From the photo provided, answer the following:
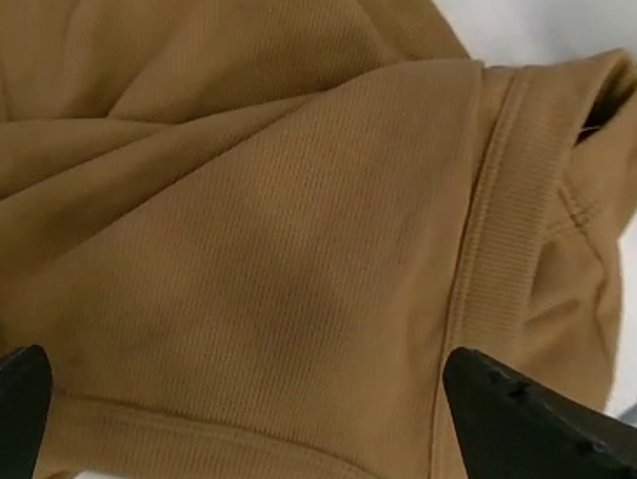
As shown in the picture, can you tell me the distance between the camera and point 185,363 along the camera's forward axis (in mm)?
202

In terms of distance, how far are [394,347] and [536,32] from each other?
0.461 feet

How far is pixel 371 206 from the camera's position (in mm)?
209

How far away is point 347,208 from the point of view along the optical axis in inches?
8.20

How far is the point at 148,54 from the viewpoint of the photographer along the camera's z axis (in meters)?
0.22

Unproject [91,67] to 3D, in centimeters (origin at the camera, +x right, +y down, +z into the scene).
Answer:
(-7.3, -5.5, 21.5)

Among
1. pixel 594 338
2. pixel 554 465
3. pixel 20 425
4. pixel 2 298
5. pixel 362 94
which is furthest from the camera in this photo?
pixel 594 338

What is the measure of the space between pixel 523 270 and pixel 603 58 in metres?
0.07

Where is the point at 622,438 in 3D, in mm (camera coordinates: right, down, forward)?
(43, 28, 98)

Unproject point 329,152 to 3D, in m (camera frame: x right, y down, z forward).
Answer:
(0.003, -0.026, 0.208)

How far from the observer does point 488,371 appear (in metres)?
0.13

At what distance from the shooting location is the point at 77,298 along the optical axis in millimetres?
194

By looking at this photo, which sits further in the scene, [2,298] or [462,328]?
[462,328]

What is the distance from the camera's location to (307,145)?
20.8 centimetres

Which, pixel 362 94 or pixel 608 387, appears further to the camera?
pixel 608 387

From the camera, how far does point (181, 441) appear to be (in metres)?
0.20

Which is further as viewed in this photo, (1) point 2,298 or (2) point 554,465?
(1) point 2,298

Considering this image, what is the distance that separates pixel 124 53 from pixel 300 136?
0.06 meters

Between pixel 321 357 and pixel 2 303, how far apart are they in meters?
0.10

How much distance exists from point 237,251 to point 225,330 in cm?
2.4

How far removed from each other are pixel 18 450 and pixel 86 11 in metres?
0.14

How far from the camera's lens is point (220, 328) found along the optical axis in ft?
0.67

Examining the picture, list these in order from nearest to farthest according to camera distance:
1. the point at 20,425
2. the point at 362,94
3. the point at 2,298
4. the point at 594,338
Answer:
1. the point at 20,425
2. the point at 2,298
3. the point at 362,94
4. the point at 594,338
